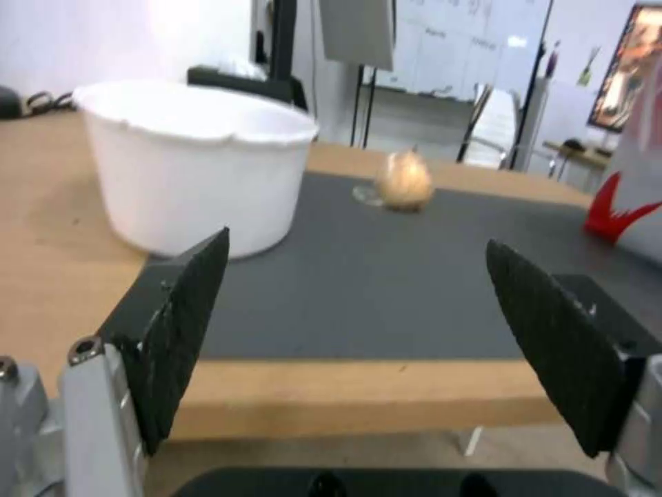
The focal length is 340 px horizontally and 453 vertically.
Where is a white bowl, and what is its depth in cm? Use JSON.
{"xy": [196, 161], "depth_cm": 25.5}
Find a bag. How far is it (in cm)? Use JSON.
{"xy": [626, 209], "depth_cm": 50.2}
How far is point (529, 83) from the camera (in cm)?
302.2
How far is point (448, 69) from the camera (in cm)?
281.3
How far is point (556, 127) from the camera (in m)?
3.12
